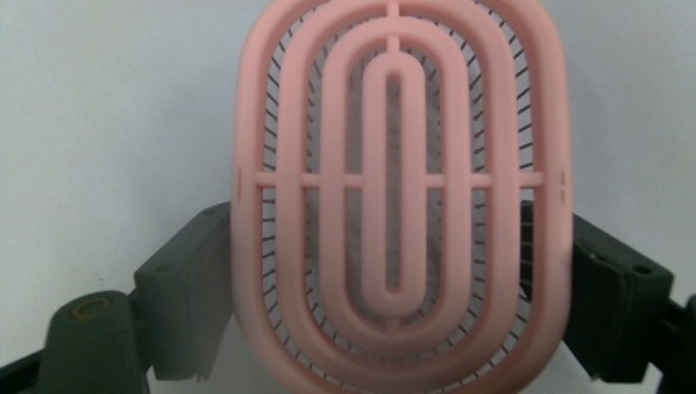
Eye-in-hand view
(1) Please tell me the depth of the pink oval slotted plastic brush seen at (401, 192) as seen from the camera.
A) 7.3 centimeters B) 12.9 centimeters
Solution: A
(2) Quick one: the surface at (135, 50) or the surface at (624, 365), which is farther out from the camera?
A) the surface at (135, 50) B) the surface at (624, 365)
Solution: A
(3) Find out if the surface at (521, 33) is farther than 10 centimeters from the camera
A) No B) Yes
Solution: A
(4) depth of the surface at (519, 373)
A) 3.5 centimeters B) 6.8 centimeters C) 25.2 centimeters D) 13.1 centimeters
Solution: B
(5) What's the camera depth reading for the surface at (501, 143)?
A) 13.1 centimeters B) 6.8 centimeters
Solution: B
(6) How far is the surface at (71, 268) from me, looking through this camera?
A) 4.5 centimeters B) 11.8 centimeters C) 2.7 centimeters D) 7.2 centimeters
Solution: B
